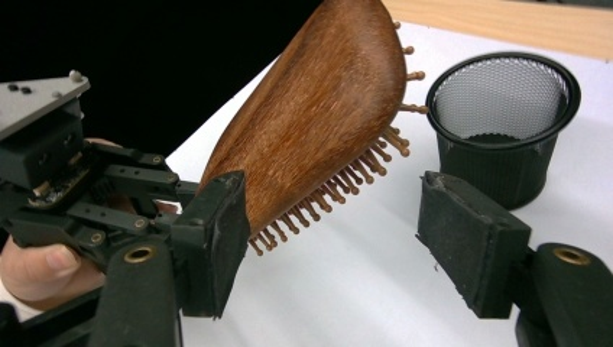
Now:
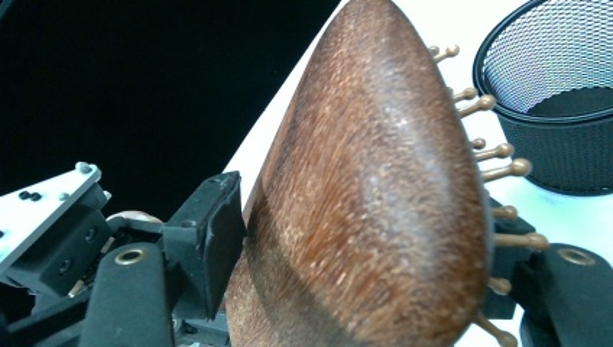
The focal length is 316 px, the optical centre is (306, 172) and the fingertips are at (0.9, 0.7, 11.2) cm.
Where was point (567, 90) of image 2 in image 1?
[490, 132]
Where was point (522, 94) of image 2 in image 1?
[458, 127]
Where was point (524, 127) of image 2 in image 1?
[456, 148]
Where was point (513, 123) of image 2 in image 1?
[450, 142]
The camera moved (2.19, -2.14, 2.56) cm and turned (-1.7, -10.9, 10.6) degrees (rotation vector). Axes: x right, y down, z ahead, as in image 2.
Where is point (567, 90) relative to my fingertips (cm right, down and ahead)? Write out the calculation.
Match in image 1: (490, 132)
Lens distortion: small
Without the rotation = (490, 132) rotated by (1.7, 10.9, -10.6) degrees = (569, 72)
Disparity in y = 72 - 90 = -18 px
Pixels from centre = 72 - 172 = -100 px
Depth = (focal length * move down - pixels from centre * move ahead) / disparity = (316 * (-2.14) - (-100) * 2.56) / (-18) = (-676.24 - (-256)) / (-18) = -420.24 / (-18) = 23.3 cm
Right of the camera: about 19.5 cm
Down from the camera: about -6.2 cm
From the fingertips = (right, down, depth) - fingertips = (19.5, -6.2, 23.3) - (0.9, 0.7, 11.2) = (18.6, -6.9, 12.1) cm
Between the fingers? no
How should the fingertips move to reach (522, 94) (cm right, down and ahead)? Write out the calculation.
Match in image 1: (458, 127)
Lens distortion: small
Without the rotation = (458, 127) rotated by (1.7, 10.9, -10.6) degrees = (528, 75)
Disparity in y = 75 - 94 = -19 px
Pixels from centre = 75 - 172 = -97 px
Depth = (focal length * move down - pixels from centre * move ahead) / disparity = (316 * (-2.14) - (-97) * 2.56) / (-19) = (-676.24 - (-248.32)) / (-19) = -427.92 / (-19) = 22.5 cm
Right of the camera: about 15.6 cm
Down from the camera: about -5.6 cm
From the fingertips = (right, down, depth) - fingertips = (15.6, -5.6, 22.5) - (0.9, 0.7, 11.2) = (14.7, -6.3, 11.3) cm
Between the fingers? no
